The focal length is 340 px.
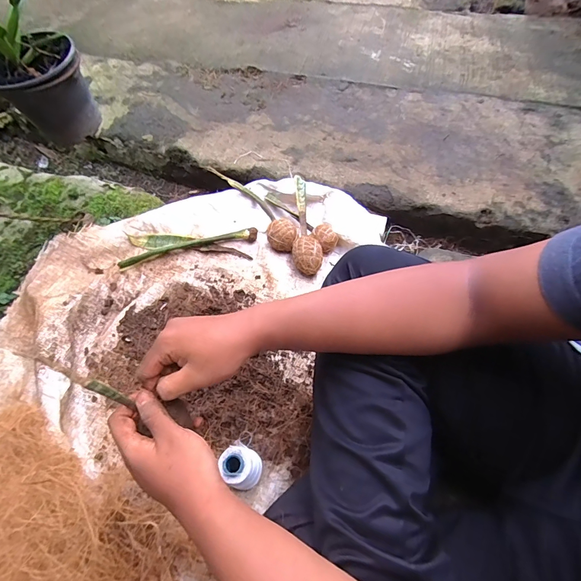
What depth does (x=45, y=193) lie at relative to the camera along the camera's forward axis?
2.820ft

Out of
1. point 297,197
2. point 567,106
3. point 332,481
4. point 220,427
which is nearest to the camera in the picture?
point 332,481

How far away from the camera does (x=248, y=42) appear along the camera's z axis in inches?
46.86

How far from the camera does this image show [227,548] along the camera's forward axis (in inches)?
11.51

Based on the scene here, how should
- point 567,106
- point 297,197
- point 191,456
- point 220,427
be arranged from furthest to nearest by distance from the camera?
point 567,106, point 297,197, point 220,427, point 191,456

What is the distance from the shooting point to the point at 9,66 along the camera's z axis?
57.4 centimetres

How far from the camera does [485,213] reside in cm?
77.9

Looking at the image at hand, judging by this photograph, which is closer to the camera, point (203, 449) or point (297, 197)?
point (203, 449)

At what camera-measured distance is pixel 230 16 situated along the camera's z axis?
1285mm

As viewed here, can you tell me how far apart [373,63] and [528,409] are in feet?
3.641

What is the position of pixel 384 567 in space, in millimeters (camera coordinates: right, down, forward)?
(87, 257, 313)

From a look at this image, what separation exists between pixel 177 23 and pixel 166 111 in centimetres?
57.7

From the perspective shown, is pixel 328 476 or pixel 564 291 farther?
pixel 328 476

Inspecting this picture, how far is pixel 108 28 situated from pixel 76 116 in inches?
39.05

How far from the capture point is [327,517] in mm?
353

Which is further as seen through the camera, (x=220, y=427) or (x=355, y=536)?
(x=220, y=427)

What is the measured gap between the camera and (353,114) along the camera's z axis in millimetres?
954

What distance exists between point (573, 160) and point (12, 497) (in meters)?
1.274

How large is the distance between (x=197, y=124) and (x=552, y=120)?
97.6 cm

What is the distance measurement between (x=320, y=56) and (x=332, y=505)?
125.4 cm

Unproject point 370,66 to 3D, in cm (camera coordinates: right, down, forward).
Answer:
(25.6, -71.3, 107.6)

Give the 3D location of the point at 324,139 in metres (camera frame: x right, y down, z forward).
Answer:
(0.092, -0.410, 0.913)

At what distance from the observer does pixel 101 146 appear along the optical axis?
1.003m
